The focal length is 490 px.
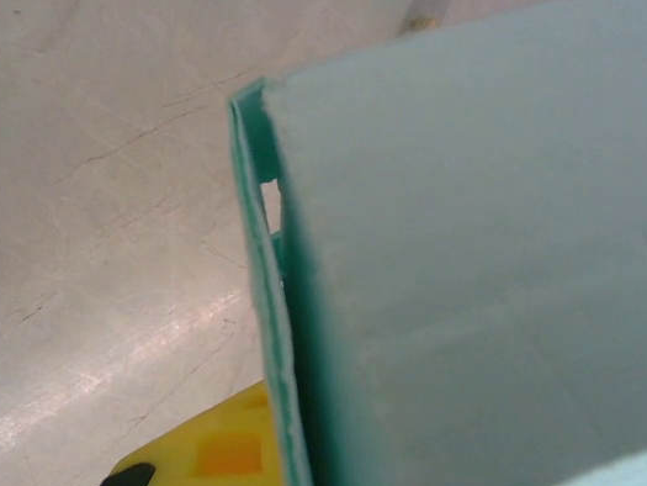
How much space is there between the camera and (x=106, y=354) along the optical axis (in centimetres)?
21.9

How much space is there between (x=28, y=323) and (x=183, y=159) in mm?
95

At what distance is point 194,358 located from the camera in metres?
0.254

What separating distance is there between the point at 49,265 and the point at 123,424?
0.294ft

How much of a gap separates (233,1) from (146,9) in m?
0.045

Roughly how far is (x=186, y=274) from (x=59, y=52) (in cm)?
11.2

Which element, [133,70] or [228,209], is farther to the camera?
[228,209]

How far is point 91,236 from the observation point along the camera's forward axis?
0.202 meters

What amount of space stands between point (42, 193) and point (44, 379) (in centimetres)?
7.9

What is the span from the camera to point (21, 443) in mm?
201

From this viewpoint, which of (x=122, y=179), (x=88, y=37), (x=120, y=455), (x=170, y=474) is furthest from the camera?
(x=120, y=455)

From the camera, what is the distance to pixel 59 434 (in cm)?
21.2

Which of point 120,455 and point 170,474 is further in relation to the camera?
point 120,455

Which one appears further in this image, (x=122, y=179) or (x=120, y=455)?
(x=120, y=455)

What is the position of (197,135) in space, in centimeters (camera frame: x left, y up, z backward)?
(5.9, 5.1, -22.5)

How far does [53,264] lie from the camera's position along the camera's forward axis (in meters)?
0.194

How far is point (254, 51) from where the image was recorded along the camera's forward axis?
0.775ft

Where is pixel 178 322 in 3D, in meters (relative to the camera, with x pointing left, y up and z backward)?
(0.073, -0.040, -0.241)

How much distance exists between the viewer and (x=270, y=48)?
0.242 metres

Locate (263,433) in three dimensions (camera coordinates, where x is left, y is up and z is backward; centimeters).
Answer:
(0.9, -2.8, -7.1)

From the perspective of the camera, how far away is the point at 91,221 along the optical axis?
0.657 feet

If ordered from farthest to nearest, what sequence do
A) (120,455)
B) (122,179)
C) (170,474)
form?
(120,455)
(122,179)
(170,474)

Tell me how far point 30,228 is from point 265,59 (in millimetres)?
135
